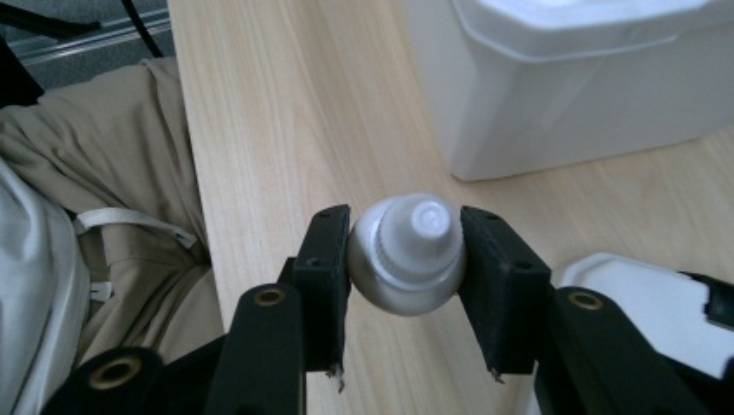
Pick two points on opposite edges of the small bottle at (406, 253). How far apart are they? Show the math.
Real span: about 2.8 cm
Endpoints: (406, 196), (406, 315)
Apparent span = 315 - 196 = 119 px
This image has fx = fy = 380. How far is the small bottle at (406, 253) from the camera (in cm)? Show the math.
Distance from the camera = focal length * real span / apparent span = 380 * 2.8 / 119 = 8.9 cm
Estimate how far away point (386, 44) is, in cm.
25.1
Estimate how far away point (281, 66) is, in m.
0.251
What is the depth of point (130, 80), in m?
0.346
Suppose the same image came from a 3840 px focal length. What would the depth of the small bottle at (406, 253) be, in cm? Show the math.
Distance from the camera = focal length * real span / apparent span = 3840 * 2.8 / 119 = 90.4 cm
